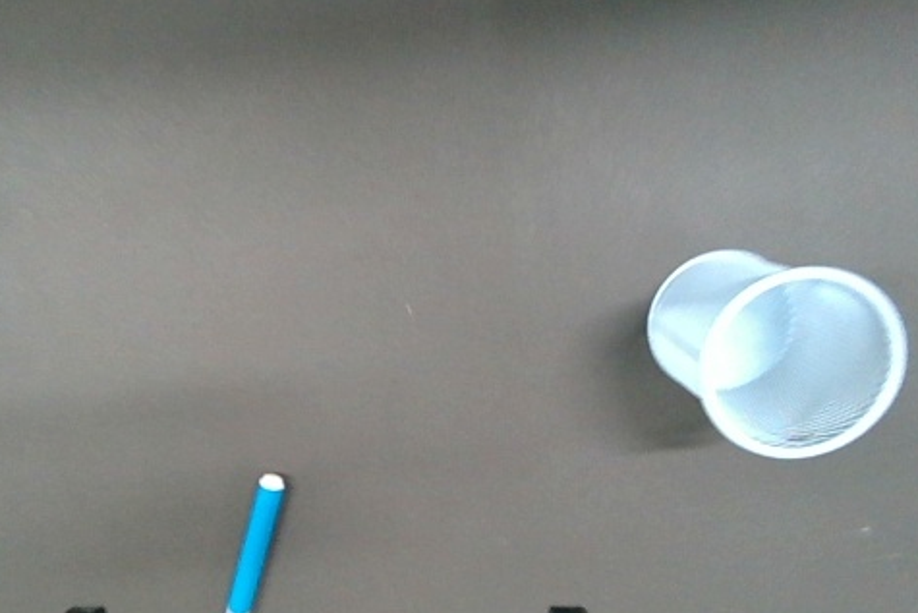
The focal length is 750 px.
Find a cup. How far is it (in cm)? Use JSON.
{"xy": [789, 352], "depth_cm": 41.9}
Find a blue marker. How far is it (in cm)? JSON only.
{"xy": [269, 494], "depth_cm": 47.0}
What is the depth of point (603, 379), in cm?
44.7
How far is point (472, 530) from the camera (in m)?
0.475
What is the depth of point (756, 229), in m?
0.421
